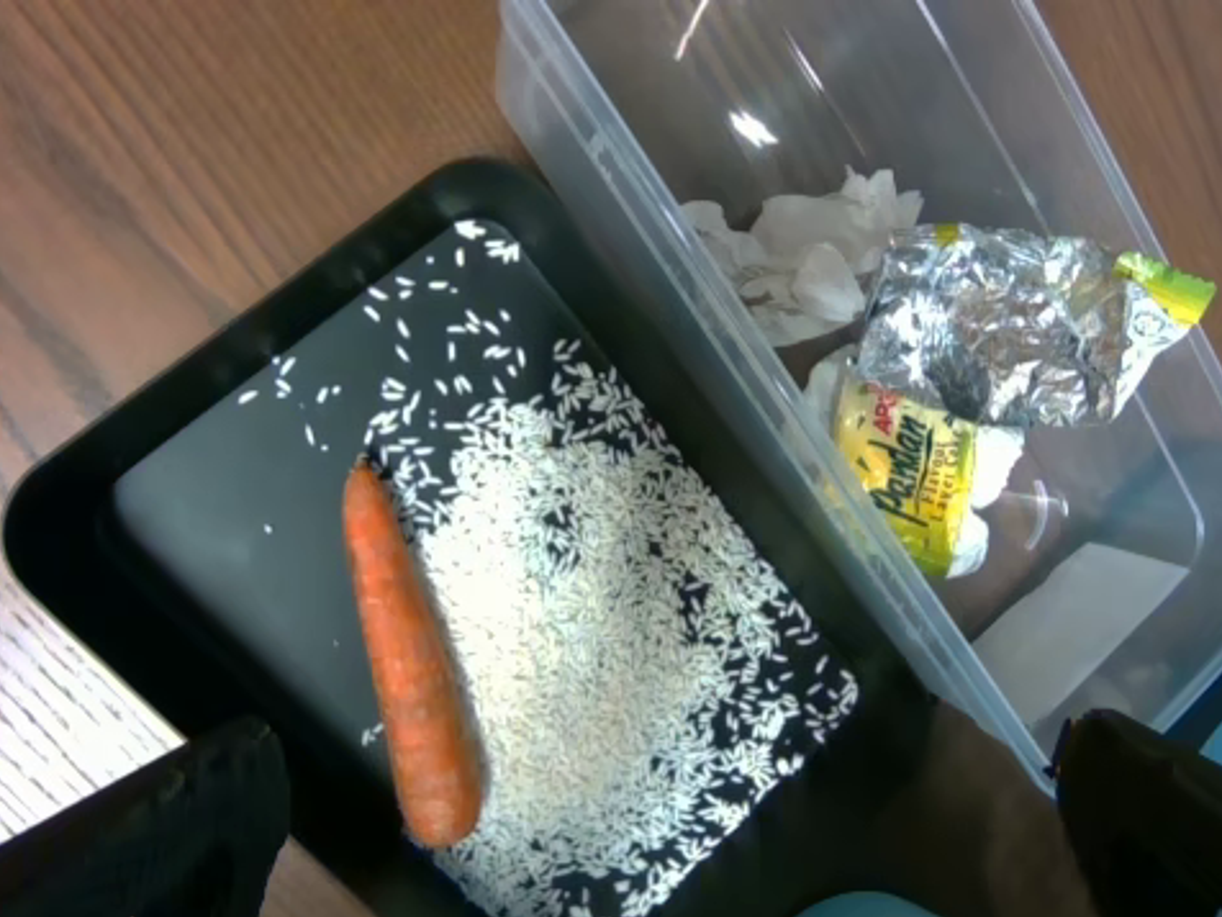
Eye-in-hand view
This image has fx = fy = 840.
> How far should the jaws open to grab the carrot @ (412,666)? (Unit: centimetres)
2.4 cm
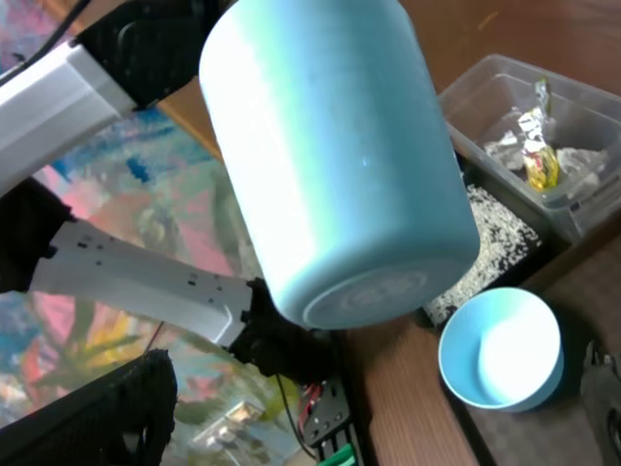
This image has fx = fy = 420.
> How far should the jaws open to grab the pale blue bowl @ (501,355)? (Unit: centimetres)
11.8 cm
